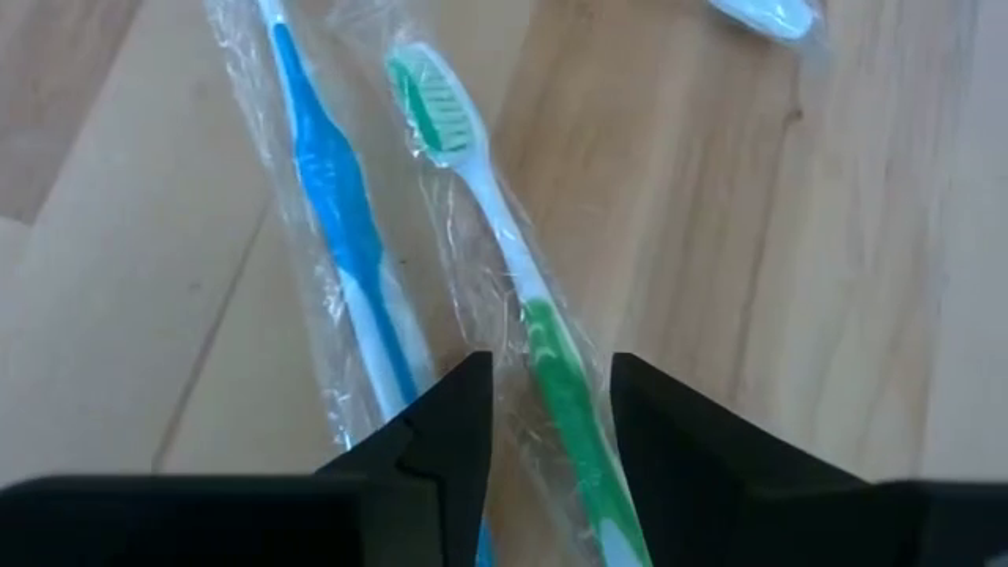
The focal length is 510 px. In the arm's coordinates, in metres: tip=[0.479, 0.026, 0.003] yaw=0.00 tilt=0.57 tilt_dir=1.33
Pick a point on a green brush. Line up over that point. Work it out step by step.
Green brush: at (563, 369)
Going straight down, the gripper lands at: (541, 372)
Offset right in the image ≈ 0.005 m
Offset up in the image ≈ 0.001 m
Image right, in the arm's axes = (cos(yaw), sin(yaw)) = (cos(0.00), sin(0.00)) = (1.000, 0.000)
Image up, in the arm's axes = (-sin(yaw), cos(yaw)) = (0.000, 1.000)
Move = offset right × image right + offset up × image up = 0.005 × (1.000, 0.000) + 0.001 × (0.000, 1.000) = (0.005, 0.001) m
New position = tip + move = (0.479, 0.026) + (0.005, 0.001) = (0.484, 0.027) m
Distance to move = √(0.005² + 0.001²) = 0.005 m
Lined up to begin with (within 0.02 m)? 0.005 < 0.02, so yes
